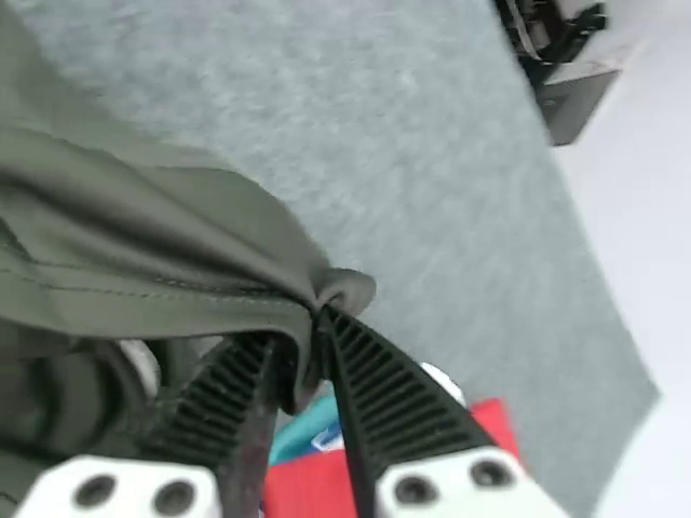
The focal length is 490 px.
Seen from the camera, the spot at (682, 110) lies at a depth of 35.2in.
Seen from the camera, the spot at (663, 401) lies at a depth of 22.8in.
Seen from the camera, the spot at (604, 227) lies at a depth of 32.5in.
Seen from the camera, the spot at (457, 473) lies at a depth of 3.0in.
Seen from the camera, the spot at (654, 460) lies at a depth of 21.3in.
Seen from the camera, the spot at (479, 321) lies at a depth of 15.2in.
